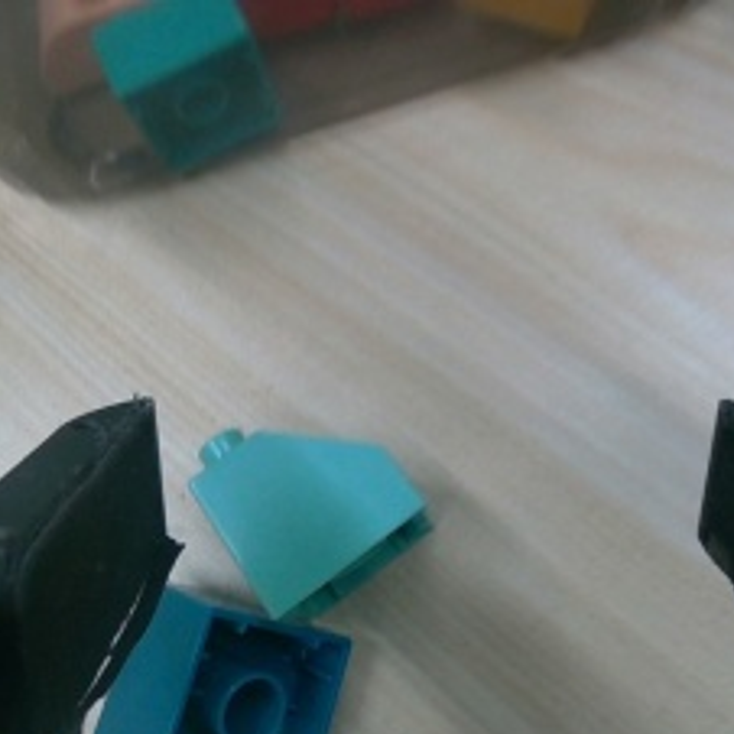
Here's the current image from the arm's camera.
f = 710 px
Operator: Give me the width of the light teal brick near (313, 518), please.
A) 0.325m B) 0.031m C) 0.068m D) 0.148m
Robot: B
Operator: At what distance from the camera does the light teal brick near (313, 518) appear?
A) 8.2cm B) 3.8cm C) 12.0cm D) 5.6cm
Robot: C
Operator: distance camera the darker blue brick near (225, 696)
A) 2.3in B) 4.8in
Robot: B
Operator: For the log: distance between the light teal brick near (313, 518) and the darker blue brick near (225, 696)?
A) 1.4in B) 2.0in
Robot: A
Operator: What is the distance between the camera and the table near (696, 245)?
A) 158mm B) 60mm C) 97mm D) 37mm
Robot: A
